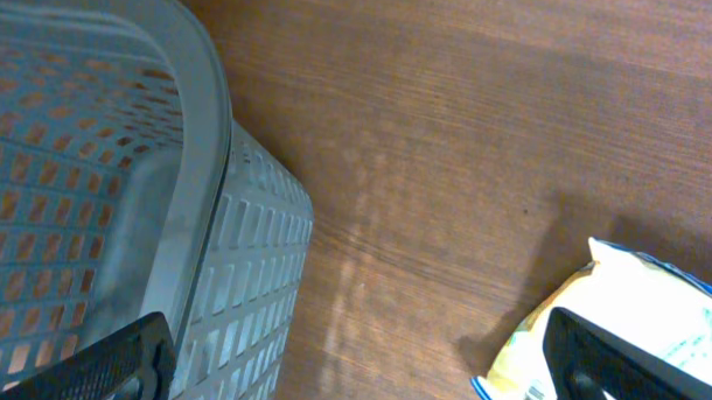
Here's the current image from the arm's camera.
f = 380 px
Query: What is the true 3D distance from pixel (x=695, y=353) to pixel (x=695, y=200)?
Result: 5.5 in
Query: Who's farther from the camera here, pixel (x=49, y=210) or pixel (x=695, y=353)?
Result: pixel (x=49, y=210)
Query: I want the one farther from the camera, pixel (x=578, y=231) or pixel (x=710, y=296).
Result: pixel (x=578, y=231)
